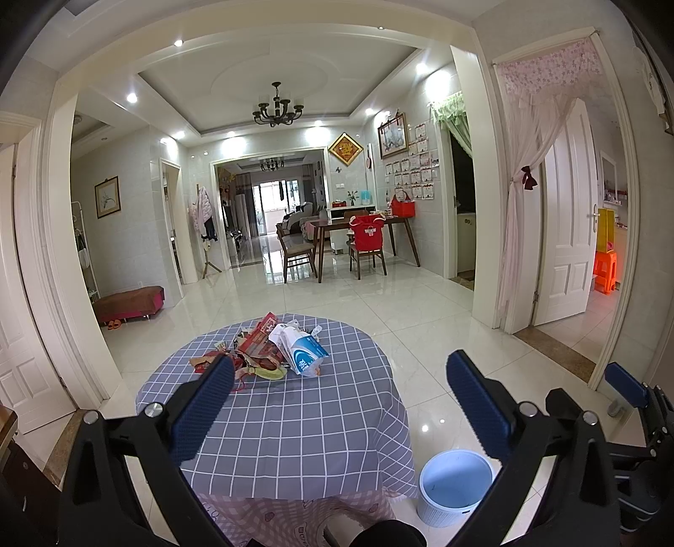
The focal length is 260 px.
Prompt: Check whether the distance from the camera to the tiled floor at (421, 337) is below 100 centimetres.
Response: Nope

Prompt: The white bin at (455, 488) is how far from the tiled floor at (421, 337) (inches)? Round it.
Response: 49 inches

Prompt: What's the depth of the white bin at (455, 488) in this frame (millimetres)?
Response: 625 millimetres

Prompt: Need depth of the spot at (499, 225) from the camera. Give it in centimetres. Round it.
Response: 149 centimetres

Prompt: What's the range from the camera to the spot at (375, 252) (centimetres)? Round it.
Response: 324 centimetres

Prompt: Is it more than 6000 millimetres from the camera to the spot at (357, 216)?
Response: Nope

